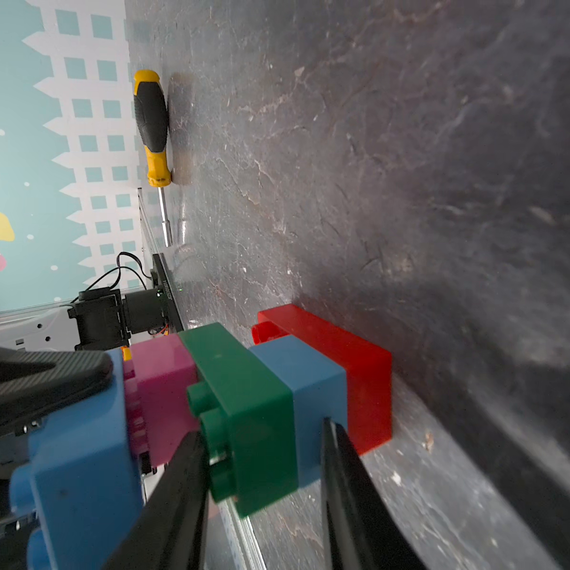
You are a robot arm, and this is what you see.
<question>Measure how far the short blue brick at pixel (x=309, y=373) is from the gripper's fingertips.</question>
<answer>2.7 cm.</answer>
<question>Give me the fingertip distance to the yellow-and-black-handled screwdriver at pixel (x=150, y=108).</question>
<answer>32.6 cm.</answer>
<question>Where is the green brick at pixel (x=239, y=400) vertically relative to where my hand is pointing, in the wrist camera image?</question>
<answer>2.0 cm up.</answer>
<question>In which direction and by how much should the end effector translate sideways to align with the green brick at pixel (x=239, y=400)?</question>
<answer>0.6 cm left.</answer>
